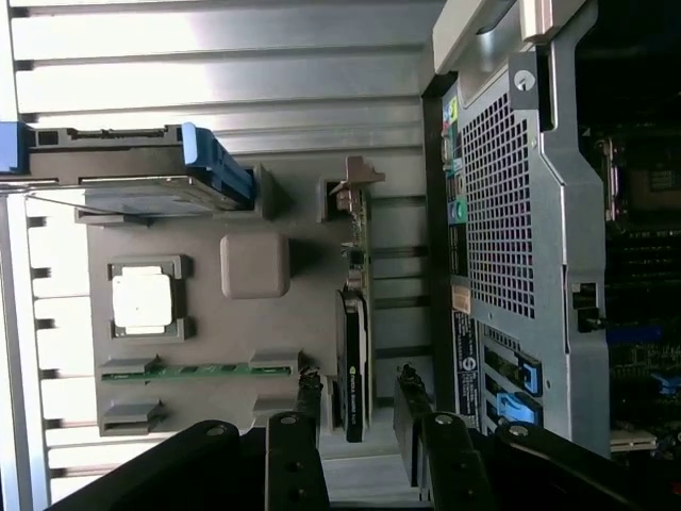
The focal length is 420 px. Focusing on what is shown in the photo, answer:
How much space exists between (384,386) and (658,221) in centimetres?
24.4

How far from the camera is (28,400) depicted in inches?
12.87

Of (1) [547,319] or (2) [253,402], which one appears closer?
(1) [547,319]

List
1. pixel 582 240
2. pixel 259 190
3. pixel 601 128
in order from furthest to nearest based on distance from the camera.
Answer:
1. pixel 601 128
2. pixel 259 190
3. pixel 582 240

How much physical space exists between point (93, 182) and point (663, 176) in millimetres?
377

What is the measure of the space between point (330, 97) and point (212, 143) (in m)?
0.17

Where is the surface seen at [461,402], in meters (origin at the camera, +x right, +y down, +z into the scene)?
(0.092, 0.108, 0.316)

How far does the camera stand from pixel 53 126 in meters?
0.32

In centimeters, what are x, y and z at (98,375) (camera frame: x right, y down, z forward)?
(-17.3, 8.2, 29.7)

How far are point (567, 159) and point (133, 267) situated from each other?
285 mm

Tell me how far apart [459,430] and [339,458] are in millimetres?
263

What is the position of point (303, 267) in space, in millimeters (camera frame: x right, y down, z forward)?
(-28, 6, 326)

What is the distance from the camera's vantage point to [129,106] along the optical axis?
32.0 centimetres

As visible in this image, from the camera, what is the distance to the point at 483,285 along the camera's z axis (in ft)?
0.82

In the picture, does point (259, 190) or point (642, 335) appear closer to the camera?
point (259, 190)

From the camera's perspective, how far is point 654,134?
31.3 centimetres

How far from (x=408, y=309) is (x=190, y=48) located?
0.863 feet

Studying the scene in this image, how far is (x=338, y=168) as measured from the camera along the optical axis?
0.33 metres

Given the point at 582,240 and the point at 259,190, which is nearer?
the point at 582,240

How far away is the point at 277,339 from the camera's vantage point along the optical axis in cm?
32.7

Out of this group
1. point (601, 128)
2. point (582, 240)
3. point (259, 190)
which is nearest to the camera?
point (582, 240)

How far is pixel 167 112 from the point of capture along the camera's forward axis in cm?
32.1

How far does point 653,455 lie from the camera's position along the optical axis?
318 mm
